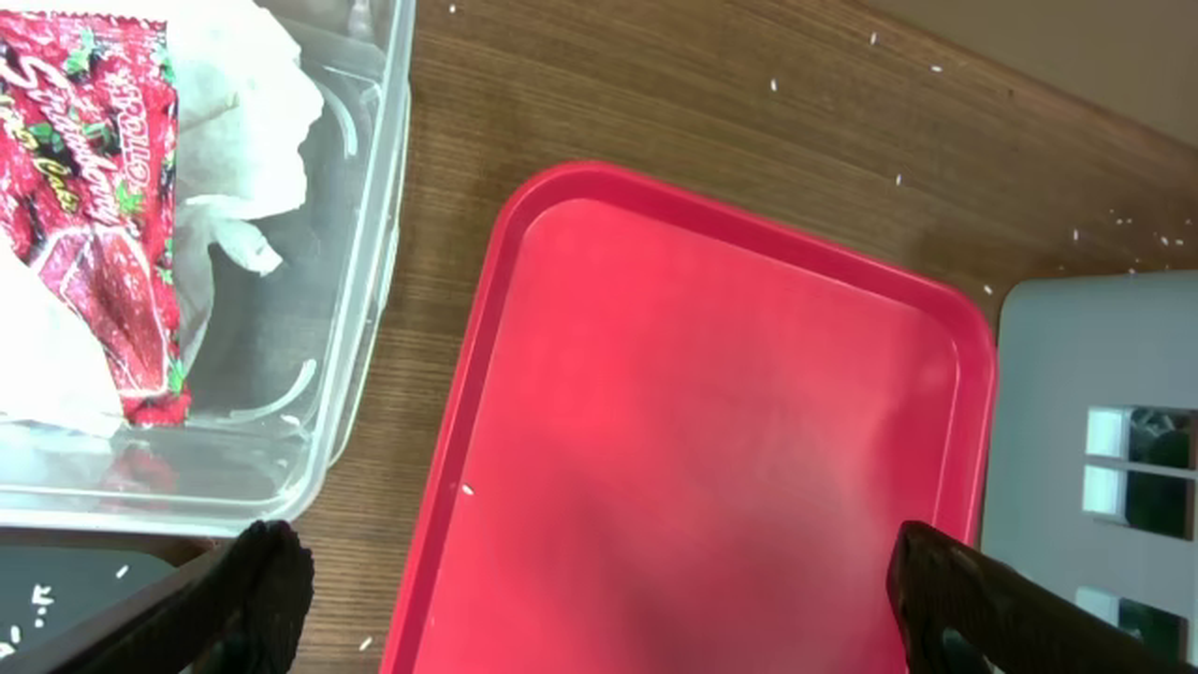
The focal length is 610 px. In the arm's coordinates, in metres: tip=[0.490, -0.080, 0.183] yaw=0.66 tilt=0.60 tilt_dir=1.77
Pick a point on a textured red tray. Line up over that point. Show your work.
Textured red tray: pixel (717, 410)
Where the gripper would land: (476, 441)
Gap right in the picture ≈ 0.122 m
Gap up in the picture ≈ 0.013 m
Picture right, in the arm's axes = (cos(yaw), sin(yaw)) = (cos(0.66), sin(0.66)) = (0.790, 0.613)
Picture up, in the arm's axes = (-sin(yaw), cos(yaw)) = (-0.613, 0.790)
Move = gap right × picture right + gap up × picture up = 0.122 × (0.790, 0.613) + 0.013 × (-0.613, 0.790) = (0.088, 0.085) m
New position = tip + move = (0.490, -0.080) + (0.088, 0.085) = (0.578, 0.005) m
Length of the move = √(0.088² + 0.085²) = 0.122 m
Lined up to begin with (within 0.02 m)? 0.122 ≥ 0.02, so no
